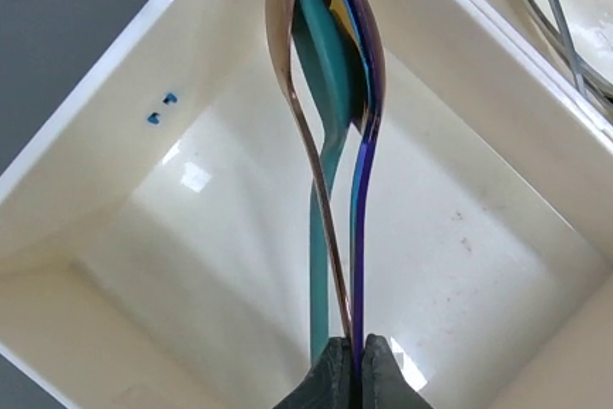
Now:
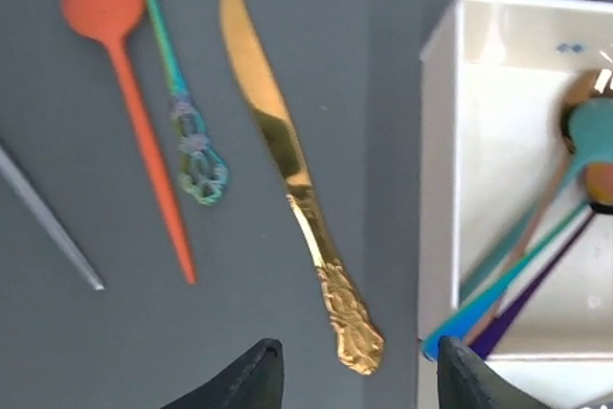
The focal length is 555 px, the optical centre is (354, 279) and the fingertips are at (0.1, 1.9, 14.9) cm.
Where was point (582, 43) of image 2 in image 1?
[165, 91]
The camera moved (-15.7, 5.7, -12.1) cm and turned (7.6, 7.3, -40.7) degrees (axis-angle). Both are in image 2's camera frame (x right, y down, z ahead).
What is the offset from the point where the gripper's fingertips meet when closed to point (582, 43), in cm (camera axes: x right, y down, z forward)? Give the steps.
In image 1: (165, 91)
Lens distortion: small
Without the rotation = (165, 91) rotated by (-7.6, -7.3, 40.7) degrees = (245, 60)
Parallax in x = 245 - 582 = -337 px
Pixels from centre = 245 - 354 = -109 px
Depth = (focal length * move right - pixels from centre * move ahead) / parallax = (555 * (-15.7) - (-109) * (-12.1)) / (-337) = (-8713.5 - 1318.9) / (-337) = -10032.4 / (-337) = 29.8 cm
Right of the camera ≈ 12.4 cm
Down from the camera ≈ -12.8 cm
Offset = (right, down, depth) - fingertips = (12.4, -12.8, 29.8) - (0.1, 1.9, 14.9) = (12.3, -14.7, 14.9) cm
Would closing now pinch that exact spot? no
